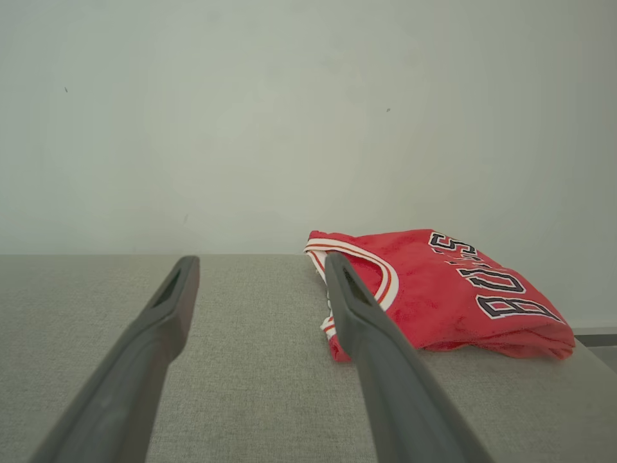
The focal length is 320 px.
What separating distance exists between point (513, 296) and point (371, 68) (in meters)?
0.432

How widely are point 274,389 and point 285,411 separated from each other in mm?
21

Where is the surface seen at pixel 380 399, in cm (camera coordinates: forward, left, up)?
(6.9, -1.6, -3.7)

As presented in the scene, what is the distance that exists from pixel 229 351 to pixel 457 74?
0.584 metres

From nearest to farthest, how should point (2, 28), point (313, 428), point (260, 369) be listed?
point (313, 428), point (260, 369), point (2, 28)

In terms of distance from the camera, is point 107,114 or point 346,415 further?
point 107,114

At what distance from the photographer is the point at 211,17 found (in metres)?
0.517

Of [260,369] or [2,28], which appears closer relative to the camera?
[260,369]

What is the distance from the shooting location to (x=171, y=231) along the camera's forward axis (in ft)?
2.078

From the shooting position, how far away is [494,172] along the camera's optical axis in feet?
2.127

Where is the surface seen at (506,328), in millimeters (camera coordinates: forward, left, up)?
(281, -169, -84)

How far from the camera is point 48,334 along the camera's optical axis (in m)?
0.269

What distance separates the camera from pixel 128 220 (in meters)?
0.618

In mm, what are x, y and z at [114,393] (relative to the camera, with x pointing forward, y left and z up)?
(56, 38, -32)

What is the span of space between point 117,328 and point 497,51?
0.702 m

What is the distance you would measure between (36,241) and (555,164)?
3.505 feet

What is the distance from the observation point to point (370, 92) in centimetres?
57.9

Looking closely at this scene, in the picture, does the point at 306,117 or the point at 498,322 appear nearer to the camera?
the point at 498,322

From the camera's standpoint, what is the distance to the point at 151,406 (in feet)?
0.210

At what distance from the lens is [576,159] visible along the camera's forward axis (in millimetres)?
651

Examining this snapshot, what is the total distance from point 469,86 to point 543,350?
1.529 feet

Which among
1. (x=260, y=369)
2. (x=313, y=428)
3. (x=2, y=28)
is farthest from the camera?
(x=2, y=28)

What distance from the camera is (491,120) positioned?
0.614 meters
